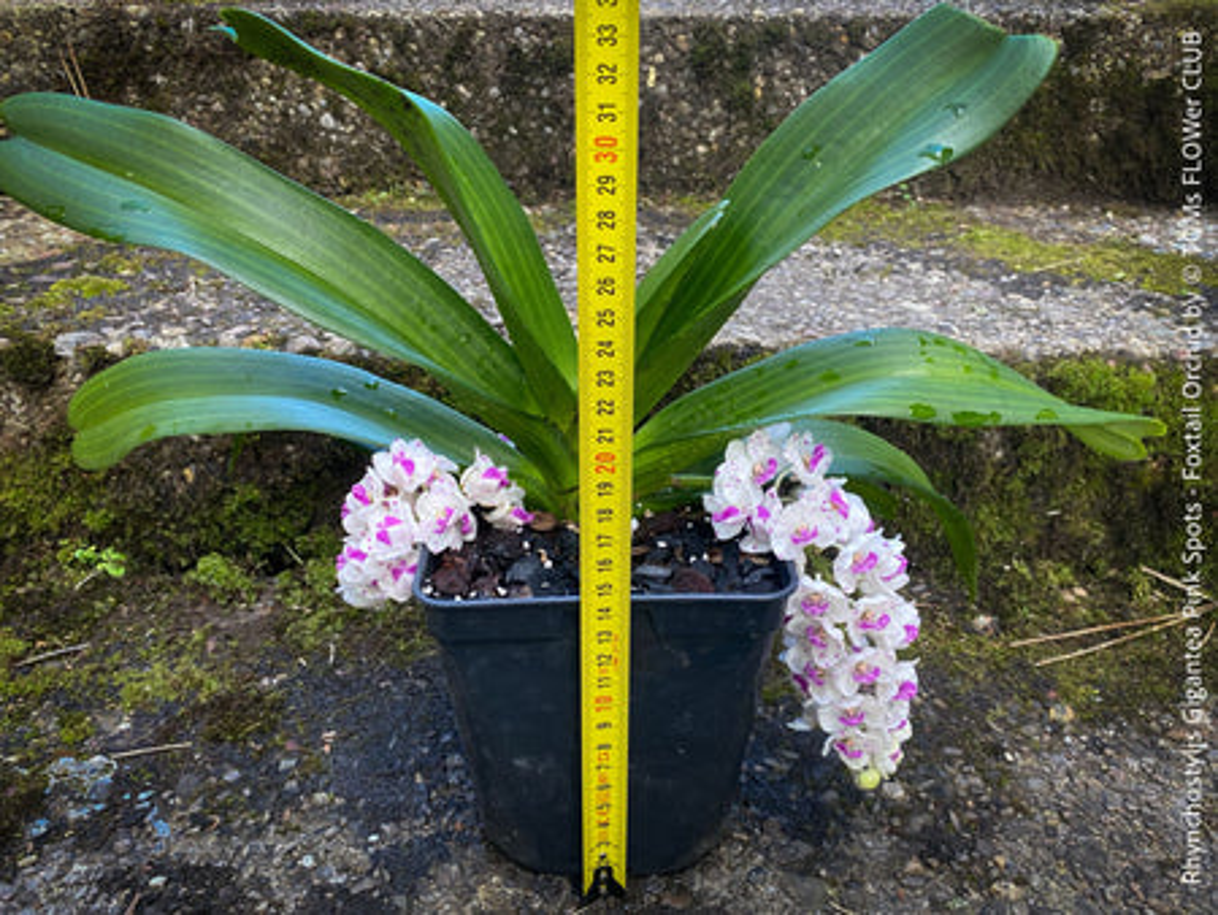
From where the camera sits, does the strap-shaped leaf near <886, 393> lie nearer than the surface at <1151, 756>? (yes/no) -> Yes.
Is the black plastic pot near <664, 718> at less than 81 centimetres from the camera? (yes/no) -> Yes.
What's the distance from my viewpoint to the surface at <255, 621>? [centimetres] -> Its depth is about 72 centimetres.
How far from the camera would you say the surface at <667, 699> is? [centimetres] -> Roughly 53 centimetres.
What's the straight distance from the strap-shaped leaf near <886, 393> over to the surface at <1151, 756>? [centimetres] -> That's roughly 27 centimetres.
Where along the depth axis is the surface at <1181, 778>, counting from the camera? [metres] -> Somewhere near 0.64 metres.
